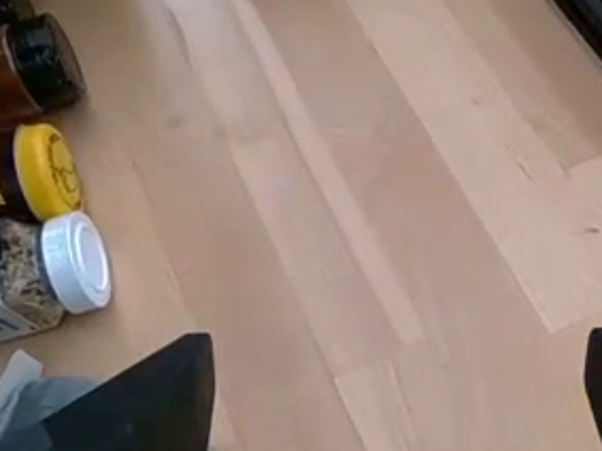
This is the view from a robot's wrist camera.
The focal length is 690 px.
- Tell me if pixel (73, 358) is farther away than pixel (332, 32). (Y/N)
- N
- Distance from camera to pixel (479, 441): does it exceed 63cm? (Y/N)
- N
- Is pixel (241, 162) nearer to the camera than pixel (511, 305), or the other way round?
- Pixel (511, 305)
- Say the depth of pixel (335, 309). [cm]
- 31.4cm
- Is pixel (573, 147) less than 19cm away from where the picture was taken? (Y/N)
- N
